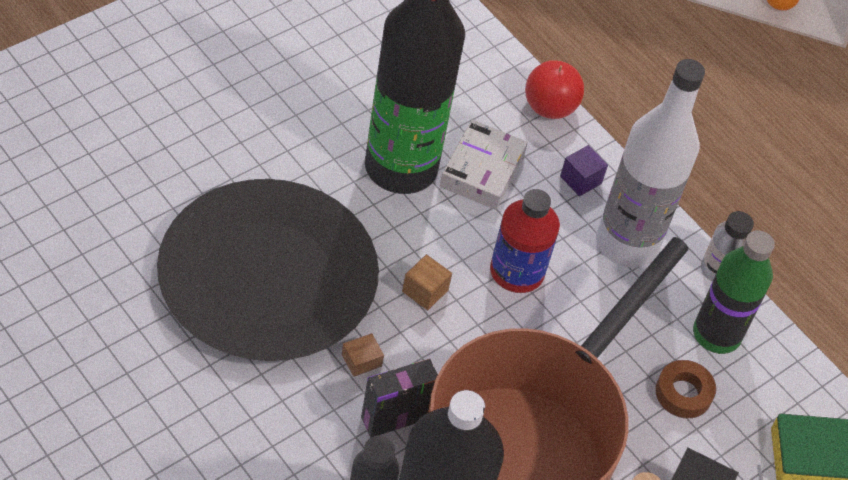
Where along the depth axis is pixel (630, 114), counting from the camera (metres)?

2.92

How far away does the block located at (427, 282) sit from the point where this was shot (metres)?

1.88

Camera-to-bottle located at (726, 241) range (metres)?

1.92

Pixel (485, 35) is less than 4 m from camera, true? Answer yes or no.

yes

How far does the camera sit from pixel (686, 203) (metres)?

2.83

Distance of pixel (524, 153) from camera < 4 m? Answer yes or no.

yes

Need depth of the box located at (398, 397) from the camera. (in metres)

1.75

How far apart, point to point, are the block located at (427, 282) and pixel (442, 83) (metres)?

0.22

